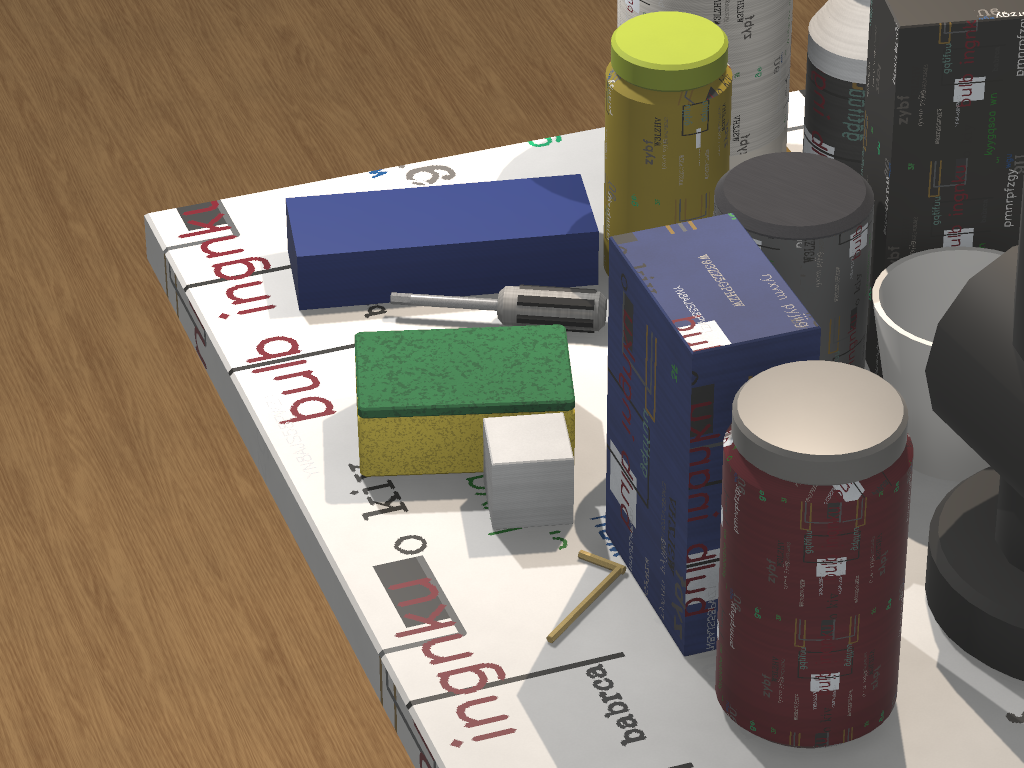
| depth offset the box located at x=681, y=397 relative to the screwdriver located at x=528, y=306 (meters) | -0.27 |
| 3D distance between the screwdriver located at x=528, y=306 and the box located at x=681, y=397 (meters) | 0.28 |
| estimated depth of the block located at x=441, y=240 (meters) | 1.87 |
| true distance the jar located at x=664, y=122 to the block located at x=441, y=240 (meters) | 0.13 |
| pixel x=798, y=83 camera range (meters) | 3.35 |
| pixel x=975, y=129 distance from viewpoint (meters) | 1.74 |
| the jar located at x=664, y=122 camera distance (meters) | 1.82 |
